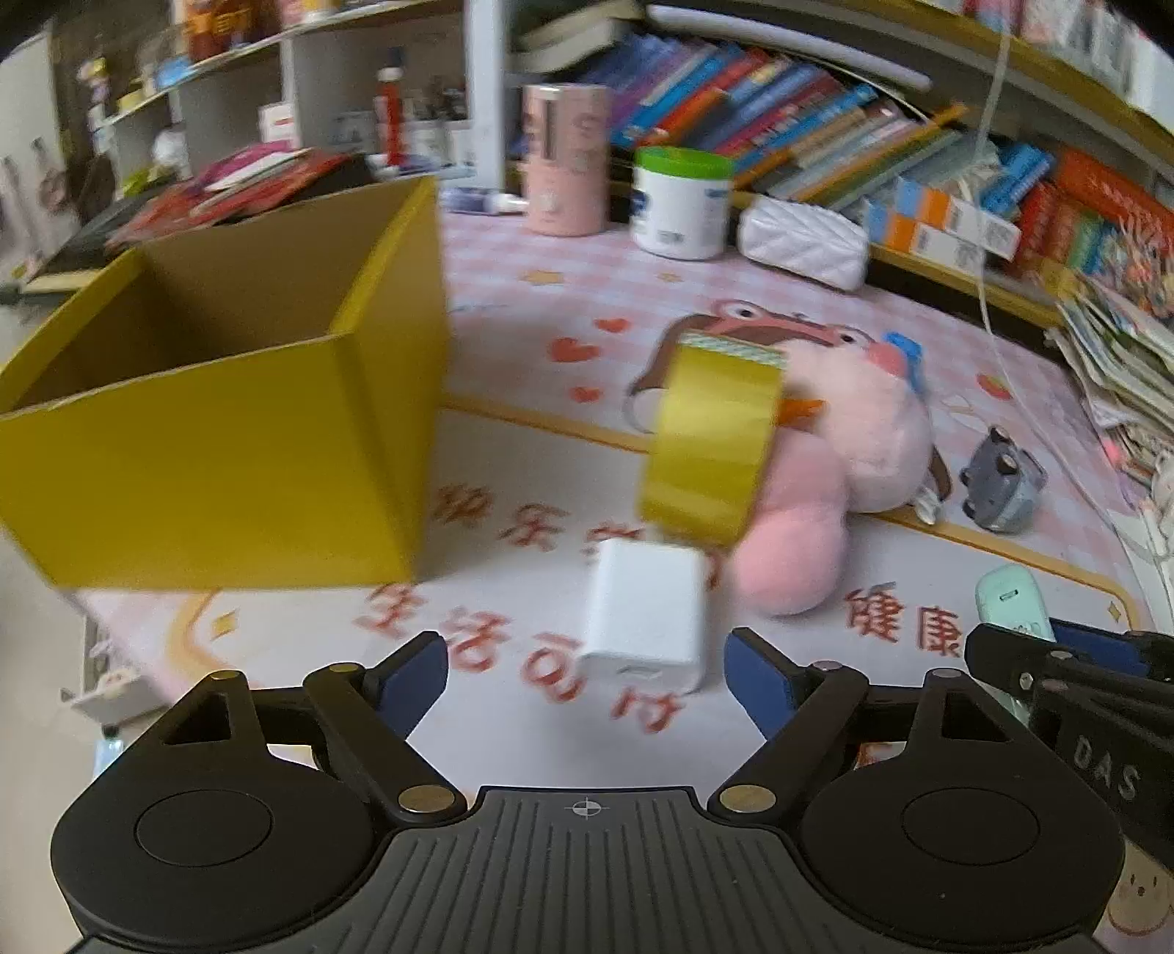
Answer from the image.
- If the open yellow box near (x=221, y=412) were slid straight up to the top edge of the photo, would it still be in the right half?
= no
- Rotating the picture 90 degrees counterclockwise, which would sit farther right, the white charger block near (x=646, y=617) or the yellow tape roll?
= the white charger block
